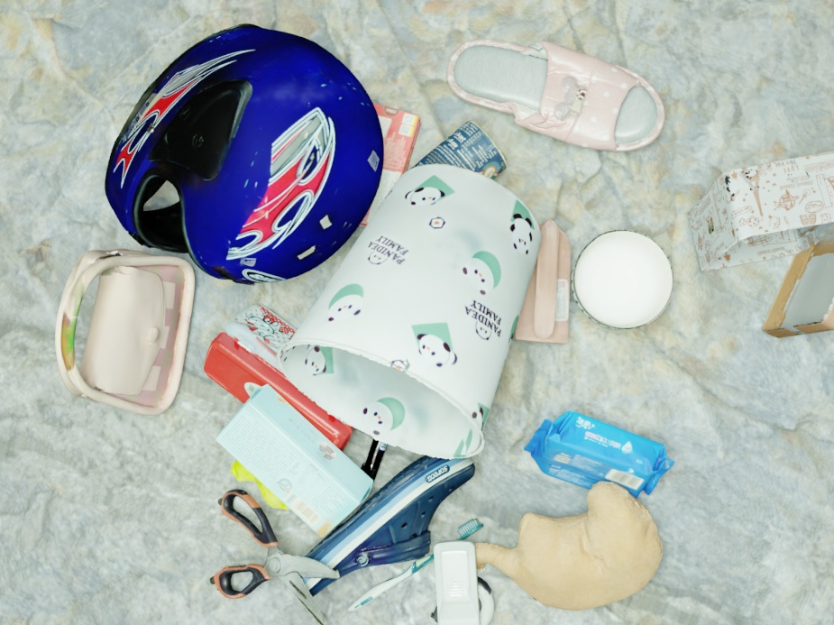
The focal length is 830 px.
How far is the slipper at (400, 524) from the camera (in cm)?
94.9
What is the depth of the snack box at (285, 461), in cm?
94.7
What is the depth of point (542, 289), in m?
0.954
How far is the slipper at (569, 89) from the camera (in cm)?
100.2
